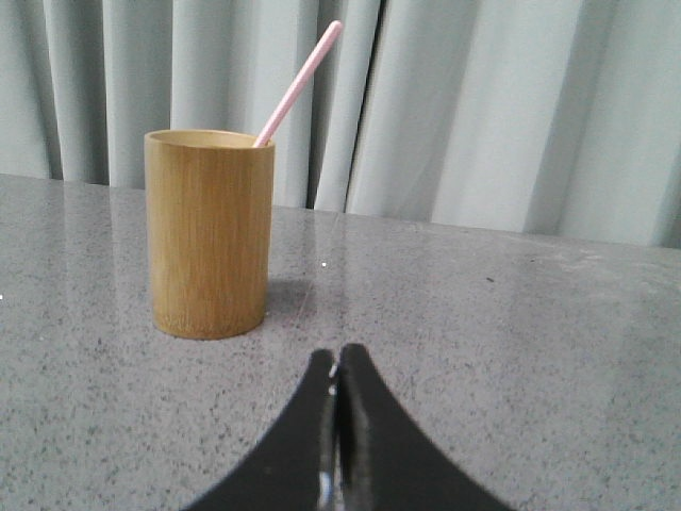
In the gripper's forward direction, the gap from the tips to the bamboo cup located at (209, 181) measures 8.2 inches.
To bring the tool in line with the bamboo cup located at (209, 181), nudge it left.
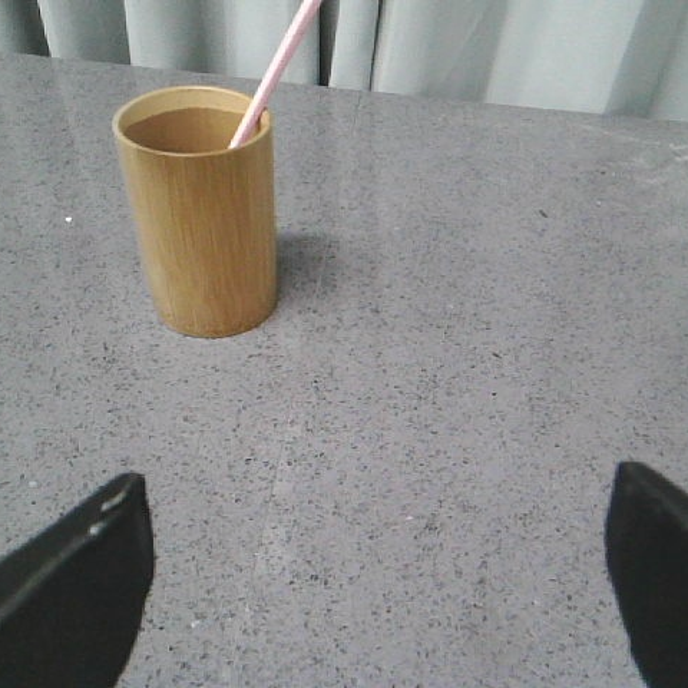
In the gripper's forward direction, the gap from the tips to the bamboo cup located at (202, 197) measures 10.5 inches.
To bring the tool in line with the bamboo cup located at (202, 197), nudge it left.
